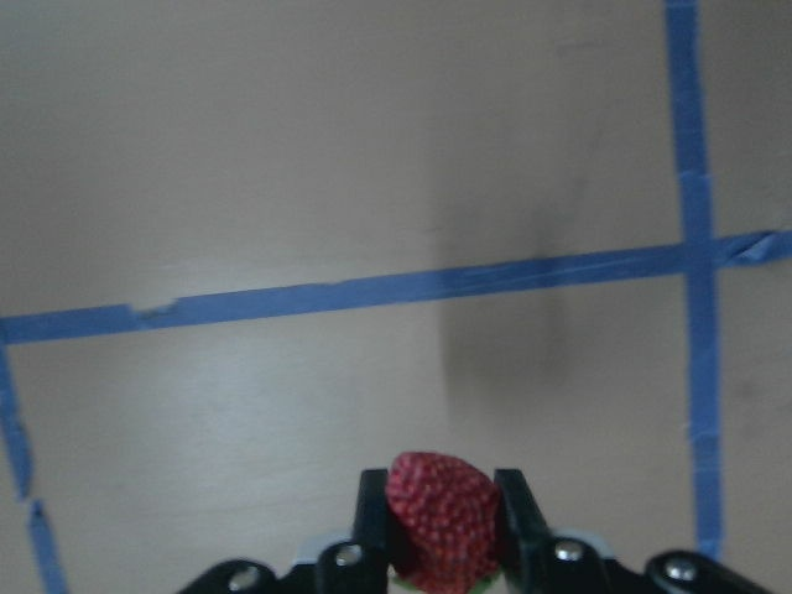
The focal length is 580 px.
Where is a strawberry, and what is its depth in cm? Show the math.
Pixel: (443, 500)
Opposite edges: (399, 522), (494, 522)
Size in pixels = 494 - 399 = 95 px
Physical size: about 2.2 cm
Distance from the camera = focal length * physical size / size in pixels = 580 * 2.2 / 95 = 13.4 cm
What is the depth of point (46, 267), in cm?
20.6
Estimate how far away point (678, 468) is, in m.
0.198
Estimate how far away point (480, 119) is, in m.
0.184
